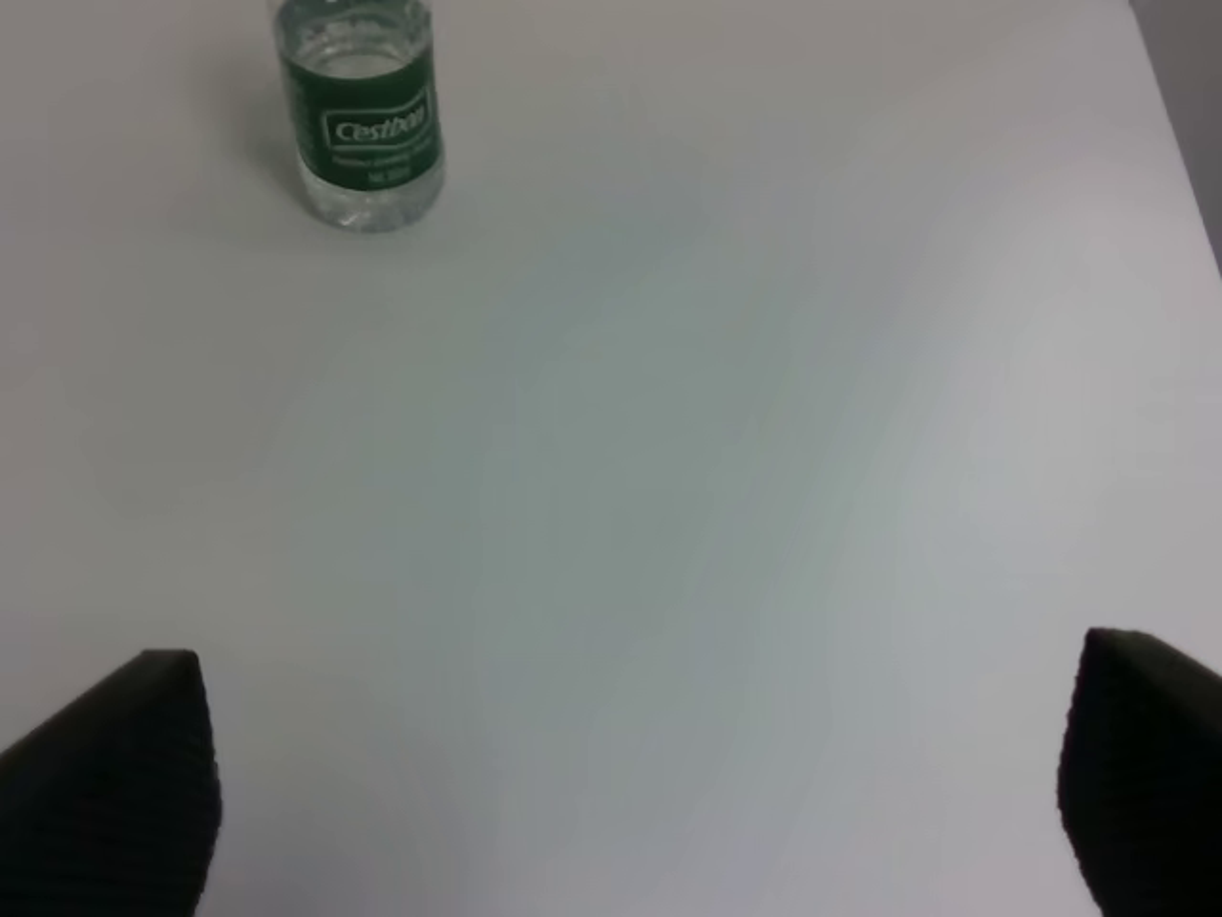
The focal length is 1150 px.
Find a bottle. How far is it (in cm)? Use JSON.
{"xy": [354, 56], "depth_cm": 39.0}
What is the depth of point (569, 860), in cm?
31.2
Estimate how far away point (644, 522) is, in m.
0.38
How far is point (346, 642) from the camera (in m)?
0.35
